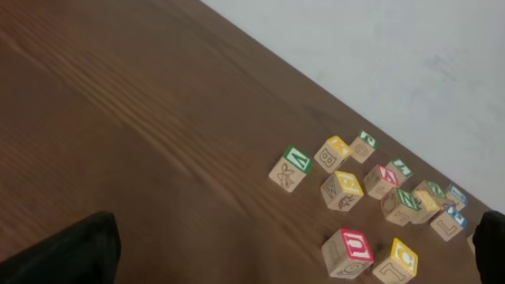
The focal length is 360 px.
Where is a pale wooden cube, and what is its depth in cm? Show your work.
Position in the image: (397, 270)
Opposite edges: (385, 257), (412, 276)
Apparent span = √((412 − 385)² + (276 − 257)²) = 33 px
Physical span ≈ 2.9 cm
Distance from the camera = focal length × physical span / apparent span = 360 × 2.9 / 33 = 31.6 cm
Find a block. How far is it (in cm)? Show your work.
Position in the image: (348, 254)
Opposite edges: (340, 229), (354, 277)
Apparent span = √((354 − 340)² + (277 − 229)²) = 50 px
Physical span ≈ 4.6 cm
Distance from the camera = focal length × physical span / apparent span = 360 × 4.6 / 50 = 33.1 cm
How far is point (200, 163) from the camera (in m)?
0.341
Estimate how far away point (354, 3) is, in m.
0.562
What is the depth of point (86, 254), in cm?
8.1
